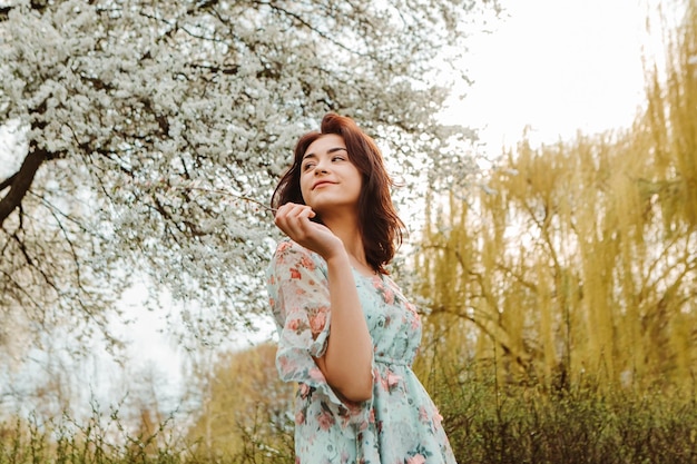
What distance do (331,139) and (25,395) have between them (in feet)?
26.6

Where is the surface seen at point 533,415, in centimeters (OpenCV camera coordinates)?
(105, 104, 413)

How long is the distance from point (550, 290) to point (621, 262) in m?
1.28

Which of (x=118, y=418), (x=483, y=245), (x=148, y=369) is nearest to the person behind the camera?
(x=118, y=418)

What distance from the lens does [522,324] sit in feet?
33.0

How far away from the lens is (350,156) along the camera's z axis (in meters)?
1.76

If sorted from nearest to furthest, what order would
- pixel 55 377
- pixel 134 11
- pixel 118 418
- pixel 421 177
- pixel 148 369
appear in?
pixel 118 418 < pixel 134 11 < pixel 421 177 < pixel 55 377 < pixel 148 369

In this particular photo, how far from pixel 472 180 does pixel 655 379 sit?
2646 mm

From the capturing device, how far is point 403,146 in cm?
559

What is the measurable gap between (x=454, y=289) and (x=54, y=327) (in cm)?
532

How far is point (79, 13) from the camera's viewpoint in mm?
4562

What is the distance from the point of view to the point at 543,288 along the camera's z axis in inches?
378

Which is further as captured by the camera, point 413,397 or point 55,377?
point 55,377

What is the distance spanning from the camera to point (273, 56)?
5.33m

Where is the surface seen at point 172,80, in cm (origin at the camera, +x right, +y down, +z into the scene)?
(-108, -93, 445)

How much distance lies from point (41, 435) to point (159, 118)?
6.53ft

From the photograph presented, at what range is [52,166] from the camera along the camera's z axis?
19.6 feet

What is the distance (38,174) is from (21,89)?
269cm

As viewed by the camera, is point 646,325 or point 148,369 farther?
point 148,369

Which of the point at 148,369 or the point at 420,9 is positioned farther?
the point at 148,369

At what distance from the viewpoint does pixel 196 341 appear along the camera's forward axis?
5324 mm

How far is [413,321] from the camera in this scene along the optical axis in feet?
5.45

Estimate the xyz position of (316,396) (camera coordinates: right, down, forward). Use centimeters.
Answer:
(-6, 33, 144)
